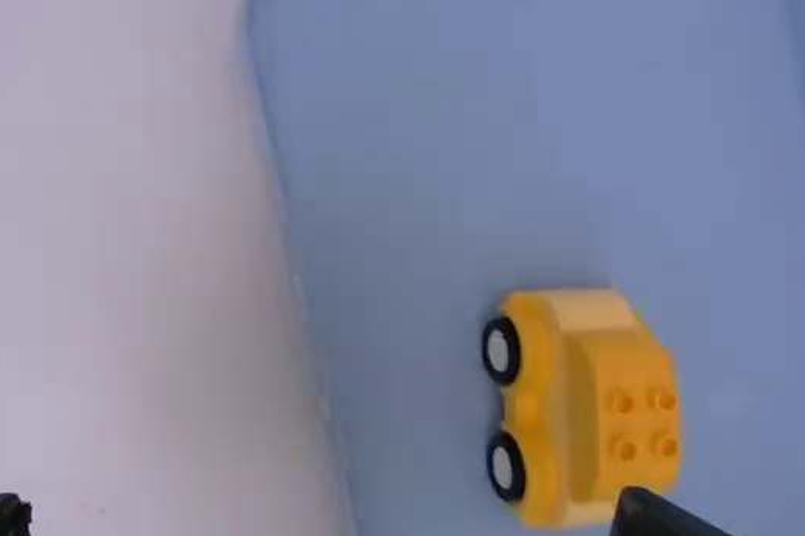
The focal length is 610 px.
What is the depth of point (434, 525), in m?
0.26
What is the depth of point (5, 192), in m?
0.23
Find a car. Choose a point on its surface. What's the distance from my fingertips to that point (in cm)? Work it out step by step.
Where the fingertips would meet: pixel (321, 525), depth ~ 9.5 cm
Car: pixel (587, 407), depth ~ 21.4 cm
Ahead = object depth - fingertip depth = 21.4 - 9.5 = 11.9 cm
Right of the fingertips ~ 9.5 cm
Down from the fingertips ~ 0.2 cm
Distance = sqrt(ahead**2 + right**2 + down**2) = sqrt(11.9**2 + 9.5**2 + 0.2**2) = 15.2 cm
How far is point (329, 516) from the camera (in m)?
0.25
